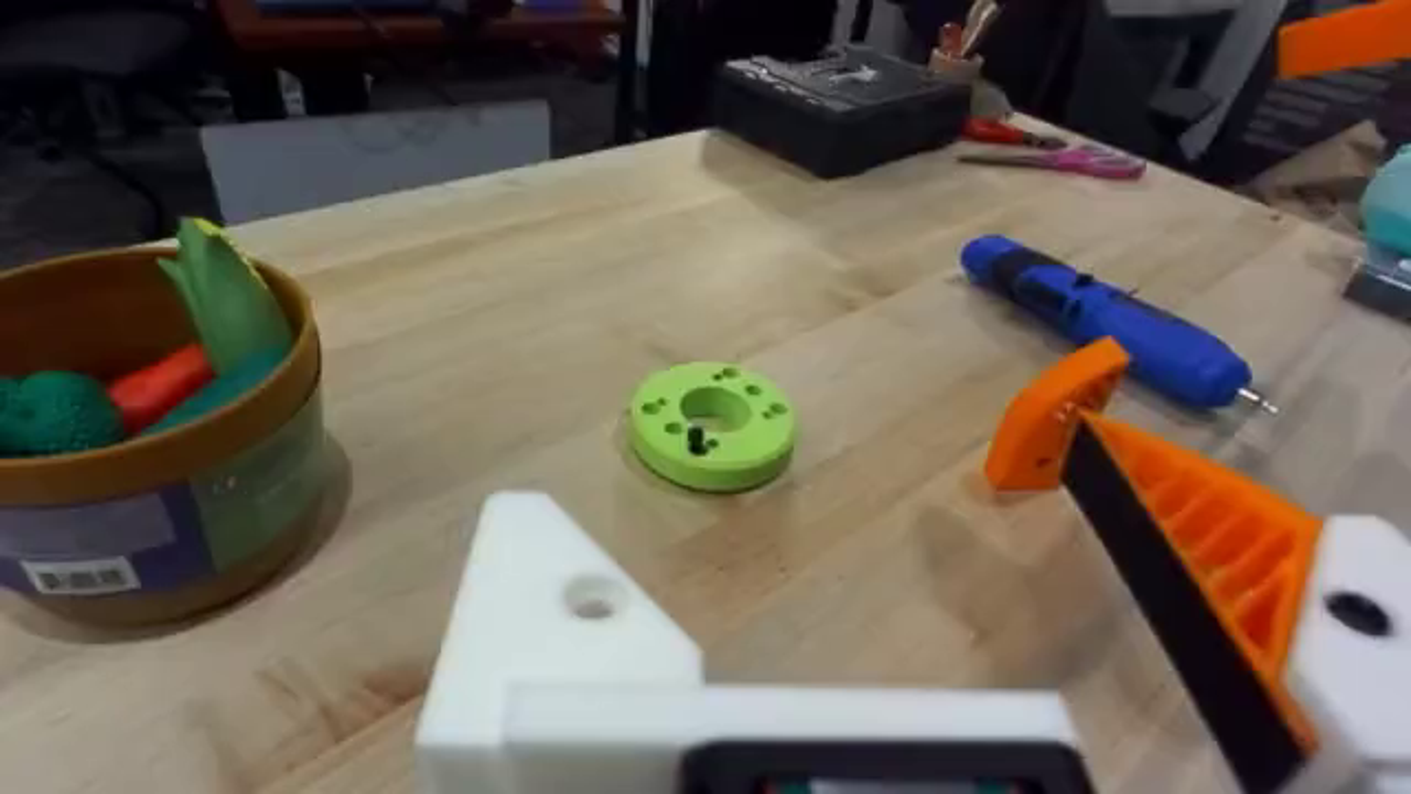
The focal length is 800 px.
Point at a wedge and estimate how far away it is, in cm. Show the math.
Pixel: (1041, 420)
Endpoints: (1005, 491), (1092, 345)
Apparent span = √((1092 − 1005)² + (491 − 345)²) = 170 px
Real span ≈ 8.8 cm
Depth = focal length × real span ÷ apparent span = 800 × 8.8 ÷ 170 = 41.4 cm
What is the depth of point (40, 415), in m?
0.28
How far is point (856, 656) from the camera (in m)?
0.34
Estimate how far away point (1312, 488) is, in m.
0.46
